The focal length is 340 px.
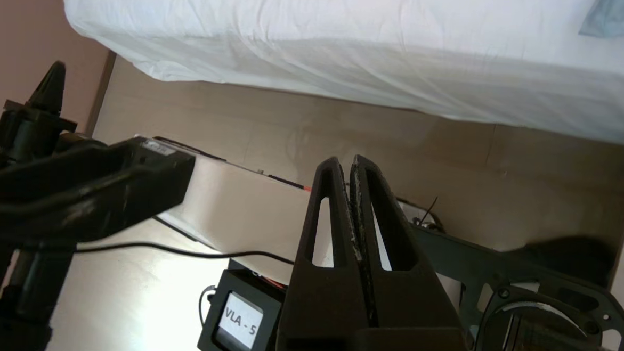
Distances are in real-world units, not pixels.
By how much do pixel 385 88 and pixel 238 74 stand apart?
47.9 centimetres

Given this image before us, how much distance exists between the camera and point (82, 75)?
1.830 meters

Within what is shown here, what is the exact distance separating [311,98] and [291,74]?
1.743 ft

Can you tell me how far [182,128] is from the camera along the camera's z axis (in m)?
1.714

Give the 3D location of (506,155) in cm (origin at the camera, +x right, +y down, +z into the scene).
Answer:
(57.1, -5.9, 98.3)

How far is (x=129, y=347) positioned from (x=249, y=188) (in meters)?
1.808

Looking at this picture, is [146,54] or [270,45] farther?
[146,54]

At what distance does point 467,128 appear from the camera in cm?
104.9

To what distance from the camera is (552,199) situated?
91.4 cm

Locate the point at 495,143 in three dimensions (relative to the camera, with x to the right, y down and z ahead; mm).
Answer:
(547, -97, 1001)

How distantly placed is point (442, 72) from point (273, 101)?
0.962 metres

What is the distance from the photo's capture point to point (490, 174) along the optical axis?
1.000 m

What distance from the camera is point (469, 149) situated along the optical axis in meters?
1.037

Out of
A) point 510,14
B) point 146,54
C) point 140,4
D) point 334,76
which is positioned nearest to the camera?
point 510,14

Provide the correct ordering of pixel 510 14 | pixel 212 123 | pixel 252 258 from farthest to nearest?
pixel 212 123
pixel 510 14
pixel 252 258

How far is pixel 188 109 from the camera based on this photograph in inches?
67.10

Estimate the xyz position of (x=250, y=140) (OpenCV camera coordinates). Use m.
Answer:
(-0.264, -0.148, 1.485)

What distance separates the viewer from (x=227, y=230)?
1.028 ft

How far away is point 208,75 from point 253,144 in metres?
0.413

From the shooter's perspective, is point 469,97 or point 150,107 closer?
point 469,97

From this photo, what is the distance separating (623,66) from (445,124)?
681mm

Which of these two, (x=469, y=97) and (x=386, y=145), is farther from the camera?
(x=386, y=145)

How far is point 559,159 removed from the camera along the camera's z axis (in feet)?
3.000
